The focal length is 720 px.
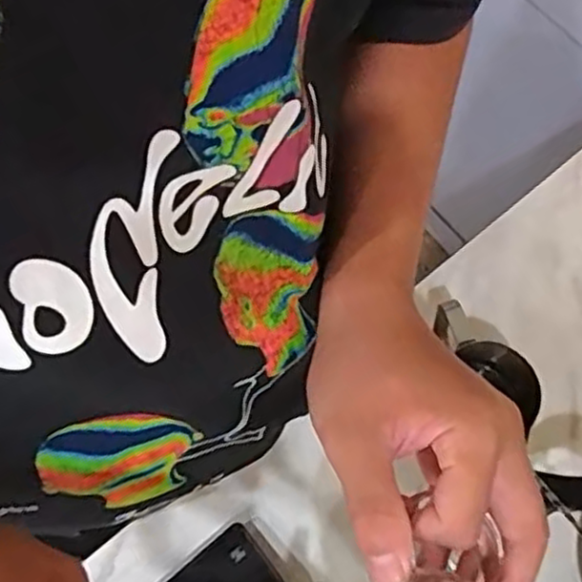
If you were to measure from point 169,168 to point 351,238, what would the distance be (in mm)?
122

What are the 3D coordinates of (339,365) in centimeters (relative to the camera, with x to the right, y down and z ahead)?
(2.2, 3.2, 32.4)

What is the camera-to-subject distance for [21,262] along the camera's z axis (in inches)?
9.09

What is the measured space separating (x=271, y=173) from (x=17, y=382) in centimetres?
11.8

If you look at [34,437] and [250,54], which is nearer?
[250,54]

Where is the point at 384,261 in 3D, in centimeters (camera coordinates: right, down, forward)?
(4.5, -1.5, 34.0)

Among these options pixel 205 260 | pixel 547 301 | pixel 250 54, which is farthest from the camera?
pixel 547 301

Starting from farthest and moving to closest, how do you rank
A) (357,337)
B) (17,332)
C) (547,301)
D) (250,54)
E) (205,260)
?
(547,301)
(357,337)
(205,260)
(17,332)
(250,54)

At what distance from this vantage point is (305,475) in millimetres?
532

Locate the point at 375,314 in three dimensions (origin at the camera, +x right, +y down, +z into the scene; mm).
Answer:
(39, 10, 328)

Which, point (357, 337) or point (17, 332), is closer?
point (17, 332)

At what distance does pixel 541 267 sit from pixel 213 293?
361 mm

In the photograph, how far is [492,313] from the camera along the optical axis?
1.862 feet

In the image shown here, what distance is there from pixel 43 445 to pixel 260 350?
0.10 meters

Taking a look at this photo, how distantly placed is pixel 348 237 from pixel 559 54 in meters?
0.57

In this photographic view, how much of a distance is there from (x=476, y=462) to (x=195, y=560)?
0.901ft

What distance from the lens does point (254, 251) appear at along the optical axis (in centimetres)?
31.3

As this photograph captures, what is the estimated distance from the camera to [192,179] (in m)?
0.26

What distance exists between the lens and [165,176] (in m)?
0.25

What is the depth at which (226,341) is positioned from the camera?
0.32 metres

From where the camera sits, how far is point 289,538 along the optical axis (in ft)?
1.70

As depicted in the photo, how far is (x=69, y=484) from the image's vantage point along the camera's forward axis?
333 millimetres

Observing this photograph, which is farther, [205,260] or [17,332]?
[205,260]
